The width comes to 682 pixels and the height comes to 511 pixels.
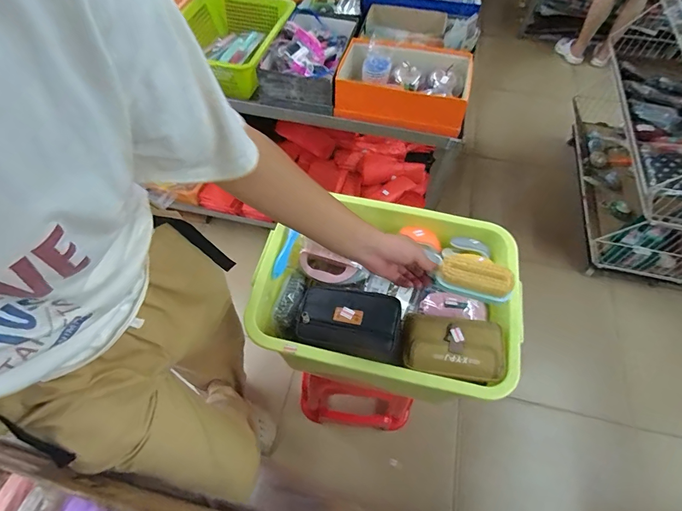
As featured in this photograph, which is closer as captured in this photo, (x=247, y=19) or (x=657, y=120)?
(x=247, y=19)

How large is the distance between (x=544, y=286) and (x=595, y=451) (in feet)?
2.054

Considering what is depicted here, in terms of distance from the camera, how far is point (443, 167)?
995 millimetres

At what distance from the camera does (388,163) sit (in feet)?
5.083

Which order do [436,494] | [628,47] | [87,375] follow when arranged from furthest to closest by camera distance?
[628,47]
[436,494]
[87,375]

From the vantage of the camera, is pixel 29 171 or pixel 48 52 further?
pixel 29 171

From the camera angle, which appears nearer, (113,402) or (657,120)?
(113,402)

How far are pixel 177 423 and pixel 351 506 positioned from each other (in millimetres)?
619

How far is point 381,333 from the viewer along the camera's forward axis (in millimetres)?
636

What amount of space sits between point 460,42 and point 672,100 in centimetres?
105.2

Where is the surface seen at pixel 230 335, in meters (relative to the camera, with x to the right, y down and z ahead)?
(-0.255, 0.184, 0.844)

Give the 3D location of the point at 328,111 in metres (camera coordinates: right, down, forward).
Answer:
(-0.032, -0.377, 0.959)

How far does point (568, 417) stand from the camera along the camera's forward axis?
128.0 centimetres

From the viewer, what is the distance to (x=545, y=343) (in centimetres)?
147.6

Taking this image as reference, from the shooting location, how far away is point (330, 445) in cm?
125.8

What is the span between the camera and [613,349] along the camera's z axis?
4.493 ft

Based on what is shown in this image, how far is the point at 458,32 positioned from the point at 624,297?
117.8cm

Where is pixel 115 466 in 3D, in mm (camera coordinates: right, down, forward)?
(-311, 291, 505)

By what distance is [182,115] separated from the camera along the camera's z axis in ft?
1.079

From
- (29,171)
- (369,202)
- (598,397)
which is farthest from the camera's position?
(598,397)

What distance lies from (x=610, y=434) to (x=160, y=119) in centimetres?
158.8

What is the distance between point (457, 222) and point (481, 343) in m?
0.278

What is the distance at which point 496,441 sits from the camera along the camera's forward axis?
1.233m
